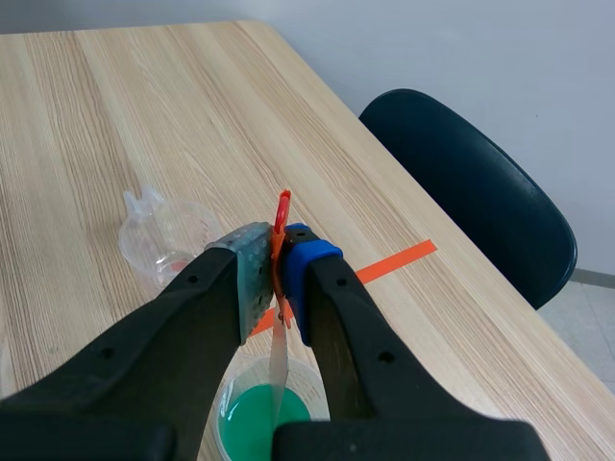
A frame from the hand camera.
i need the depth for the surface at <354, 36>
Depth: 0.850 m.
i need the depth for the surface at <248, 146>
Depth: 0.582 m.
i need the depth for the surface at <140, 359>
Depth: 0.063 m.
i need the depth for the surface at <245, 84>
Depth: 0.682 m.
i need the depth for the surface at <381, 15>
Depth: 0.813 m.
